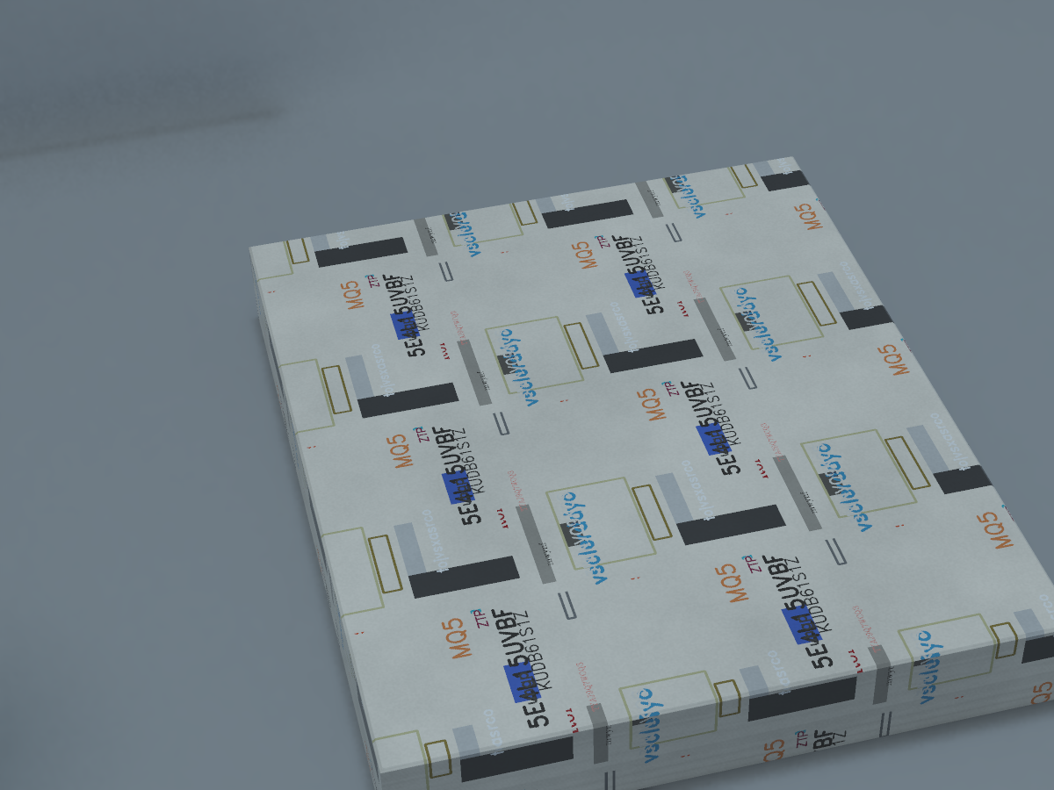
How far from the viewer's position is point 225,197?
0.758 m

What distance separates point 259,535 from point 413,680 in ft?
0.334

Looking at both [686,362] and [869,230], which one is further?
[869,230]

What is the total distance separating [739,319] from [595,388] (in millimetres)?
54

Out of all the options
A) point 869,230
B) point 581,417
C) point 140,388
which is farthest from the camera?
point 869,230

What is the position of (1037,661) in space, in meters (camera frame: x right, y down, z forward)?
(0.134, 0.070, 0.559)

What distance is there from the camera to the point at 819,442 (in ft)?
1.997

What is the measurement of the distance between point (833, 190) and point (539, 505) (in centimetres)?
21.6

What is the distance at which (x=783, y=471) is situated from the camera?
1.968 feet

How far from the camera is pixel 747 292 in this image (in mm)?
662

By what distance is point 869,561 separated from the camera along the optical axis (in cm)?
57.2

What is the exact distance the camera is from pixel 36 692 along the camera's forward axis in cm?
58.4

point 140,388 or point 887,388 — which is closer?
point 887,388

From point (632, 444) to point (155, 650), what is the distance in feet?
0.479

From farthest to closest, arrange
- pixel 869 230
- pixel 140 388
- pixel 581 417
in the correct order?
1. pixel 869 230
2. pixel 140 388
3. pixel 581 417

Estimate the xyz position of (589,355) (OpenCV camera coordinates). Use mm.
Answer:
(19, -12, 640)

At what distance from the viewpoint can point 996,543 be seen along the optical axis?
576 mm

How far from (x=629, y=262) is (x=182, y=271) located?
0.158 meters

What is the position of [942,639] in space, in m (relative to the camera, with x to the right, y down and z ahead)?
(0.107, 0.063, 0.551)

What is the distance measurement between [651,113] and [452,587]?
10.98 inches

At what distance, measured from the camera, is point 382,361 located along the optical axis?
0.641m

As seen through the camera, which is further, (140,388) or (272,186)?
(272,186)

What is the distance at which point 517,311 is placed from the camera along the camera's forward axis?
25.89 inches
